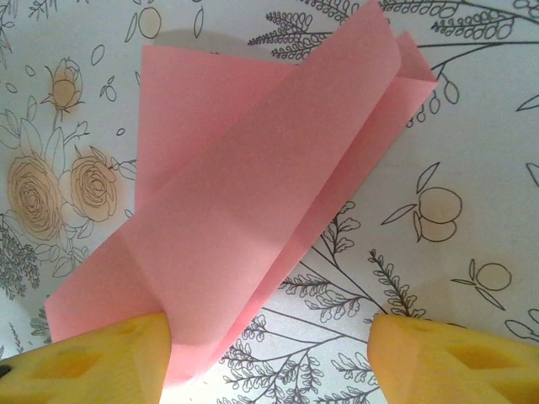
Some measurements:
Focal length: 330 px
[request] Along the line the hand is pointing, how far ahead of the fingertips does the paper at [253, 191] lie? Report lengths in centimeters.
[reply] 1.1 cm
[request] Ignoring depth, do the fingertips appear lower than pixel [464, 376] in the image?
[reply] no
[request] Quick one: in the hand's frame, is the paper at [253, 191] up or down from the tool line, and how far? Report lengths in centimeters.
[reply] 3.7 cm up
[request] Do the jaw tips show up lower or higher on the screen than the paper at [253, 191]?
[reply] lower
